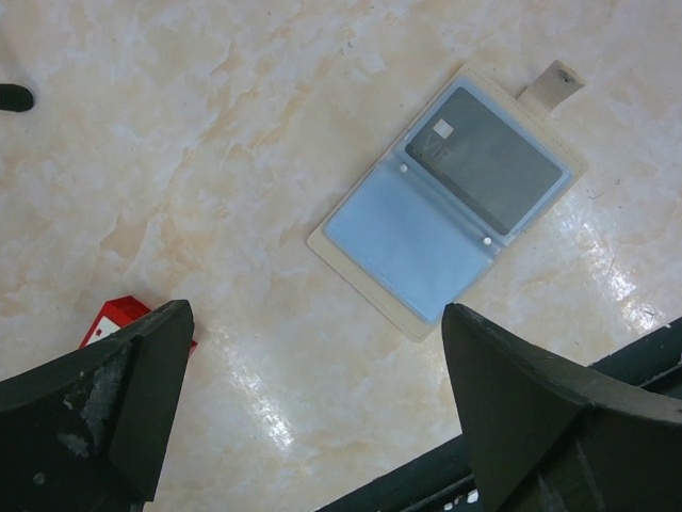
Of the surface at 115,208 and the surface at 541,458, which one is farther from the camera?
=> the surface at 115,208
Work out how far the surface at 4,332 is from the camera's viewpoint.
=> 34.5 cm
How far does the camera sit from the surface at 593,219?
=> 30.3 cm
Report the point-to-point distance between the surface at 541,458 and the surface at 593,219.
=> 25.8 cm
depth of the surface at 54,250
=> 33.8 cm
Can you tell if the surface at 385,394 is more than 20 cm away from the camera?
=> yep
